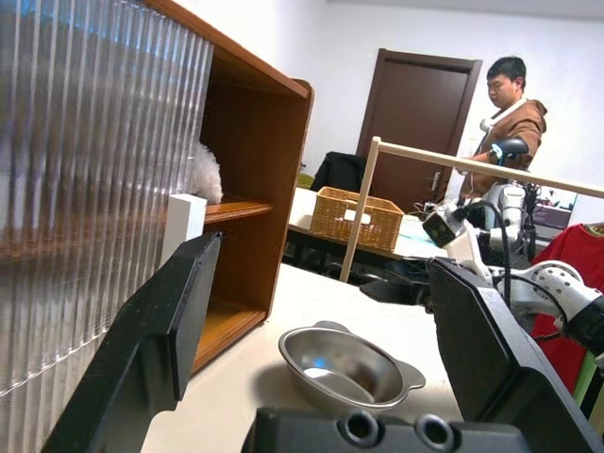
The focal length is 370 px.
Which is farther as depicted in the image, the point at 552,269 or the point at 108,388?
the point at 552,269

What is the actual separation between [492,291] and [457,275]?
1.1 centimetres

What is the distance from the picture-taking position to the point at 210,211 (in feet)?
1.191

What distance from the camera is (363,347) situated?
443 millimetres

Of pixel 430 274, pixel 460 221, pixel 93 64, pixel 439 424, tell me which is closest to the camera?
pixel 439 424

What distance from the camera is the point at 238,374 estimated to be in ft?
1.364

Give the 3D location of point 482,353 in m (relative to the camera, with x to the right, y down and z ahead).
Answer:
(0.040, 0.028, 0.082)

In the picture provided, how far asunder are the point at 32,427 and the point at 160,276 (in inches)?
8.44

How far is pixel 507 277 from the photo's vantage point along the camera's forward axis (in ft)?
1.343

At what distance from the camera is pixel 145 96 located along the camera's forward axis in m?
0.241

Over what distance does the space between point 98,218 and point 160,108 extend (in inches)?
3.42

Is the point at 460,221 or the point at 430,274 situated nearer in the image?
the point at 430,274

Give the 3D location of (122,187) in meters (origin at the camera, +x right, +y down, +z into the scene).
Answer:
(-0.116, -0.026, 0.239)

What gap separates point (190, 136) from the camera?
29.1 cm

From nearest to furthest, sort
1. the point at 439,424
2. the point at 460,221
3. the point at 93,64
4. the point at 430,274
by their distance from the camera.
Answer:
the point at 439,424 → the point at 430,274 → the point at 93,64 → the point at 460,221

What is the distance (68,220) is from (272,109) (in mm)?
313

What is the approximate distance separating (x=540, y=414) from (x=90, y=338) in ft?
0.833

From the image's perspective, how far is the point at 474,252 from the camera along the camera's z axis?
435 mm

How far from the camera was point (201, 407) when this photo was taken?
35.4cm

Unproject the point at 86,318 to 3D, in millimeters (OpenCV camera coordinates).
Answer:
(-137, 58, 235)

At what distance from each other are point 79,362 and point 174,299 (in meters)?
0.213

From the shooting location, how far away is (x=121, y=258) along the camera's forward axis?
0.823 feet

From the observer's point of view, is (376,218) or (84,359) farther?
(376,218)
